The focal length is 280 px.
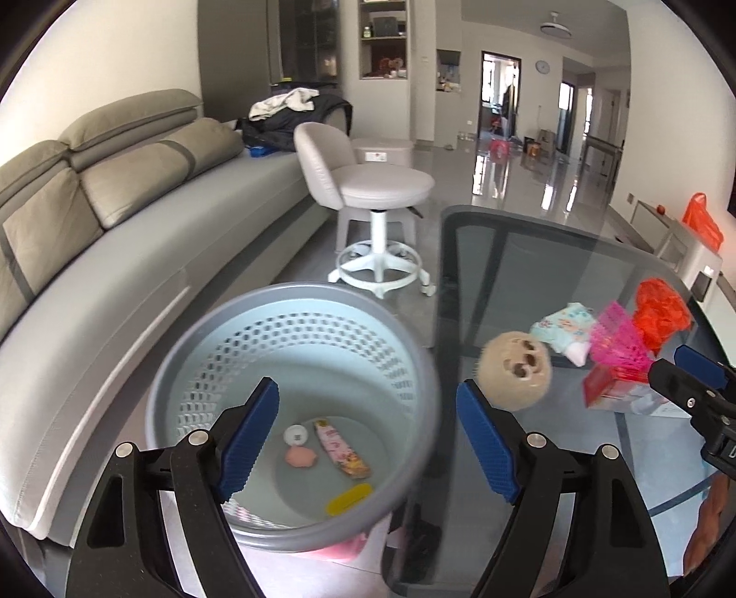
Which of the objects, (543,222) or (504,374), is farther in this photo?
(543,222)

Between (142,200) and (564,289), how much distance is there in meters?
1.170

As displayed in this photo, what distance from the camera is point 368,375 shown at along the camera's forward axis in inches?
13.41

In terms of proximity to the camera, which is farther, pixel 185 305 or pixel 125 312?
pixel 185 305

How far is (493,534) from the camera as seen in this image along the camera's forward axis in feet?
0.460

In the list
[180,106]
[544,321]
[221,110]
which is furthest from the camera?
[221,110]

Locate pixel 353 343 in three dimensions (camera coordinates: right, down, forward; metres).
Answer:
(-0.018, 0.041, 0.329)

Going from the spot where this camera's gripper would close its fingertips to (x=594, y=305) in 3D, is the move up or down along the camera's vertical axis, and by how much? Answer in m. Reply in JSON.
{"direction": "up", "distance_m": 0.040}

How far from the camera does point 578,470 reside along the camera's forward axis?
2.14 inches

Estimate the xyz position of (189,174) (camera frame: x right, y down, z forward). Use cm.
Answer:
(-69.3, -52.2, 84.1)

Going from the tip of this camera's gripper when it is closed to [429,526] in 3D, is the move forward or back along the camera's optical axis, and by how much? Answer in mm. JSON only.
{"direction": "forward", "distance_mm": 20}

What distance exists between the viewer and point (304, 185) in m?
0.844

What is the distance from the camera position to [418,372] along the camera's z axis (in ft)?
0.703

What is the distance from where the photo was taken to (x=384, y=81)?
165.0cm

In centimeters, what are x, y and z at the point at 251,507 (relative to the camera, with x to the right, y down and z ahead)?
(-13.5, 23.2, 24.8)

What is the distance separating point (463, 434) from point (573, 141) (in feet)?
20.163

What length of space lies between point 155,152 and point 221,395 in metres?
1.020

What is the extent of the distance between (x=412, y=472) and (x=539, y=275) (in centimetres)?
36.2

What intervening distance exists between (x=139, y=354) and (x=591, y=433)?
61.9 centimetres

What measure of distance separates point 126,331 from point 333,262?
0.890 m

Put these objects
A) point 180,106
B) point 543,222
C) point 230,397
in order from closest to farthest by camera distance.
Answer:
point 230,397
point 543,222
point 180,106

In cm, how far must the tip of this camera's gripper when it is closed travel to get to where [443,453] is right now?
11.6

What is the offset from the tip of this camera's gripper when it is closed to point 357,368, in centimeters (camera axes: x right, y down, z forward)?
(-1.3, 4.0, 21.7)

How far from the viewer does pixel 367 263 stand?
3.008ft

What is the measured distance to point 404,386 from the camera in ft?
0.832

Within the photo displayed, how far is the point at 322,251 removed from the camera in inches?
47.56

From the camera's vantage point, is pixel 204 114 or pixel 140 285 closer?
pixel 140 285
